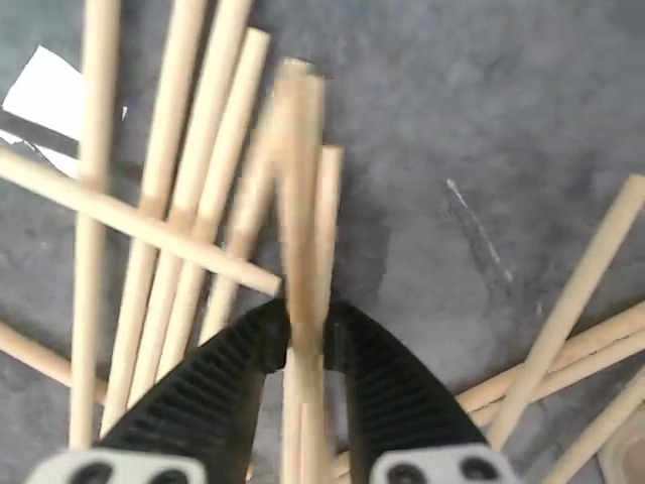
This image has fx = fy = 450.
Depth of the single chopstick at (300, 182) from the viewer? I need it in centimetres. 10 cm
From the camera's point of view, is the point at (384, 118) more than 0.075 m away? Yes
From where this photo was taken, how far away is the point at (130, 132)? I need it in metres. 0.10 m
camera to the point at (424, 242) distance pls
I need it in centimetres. 11 cm
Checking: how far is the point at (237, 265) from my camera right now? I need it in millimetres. 114 mm
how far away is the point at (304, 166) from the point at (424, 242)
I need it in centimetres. 4 cm
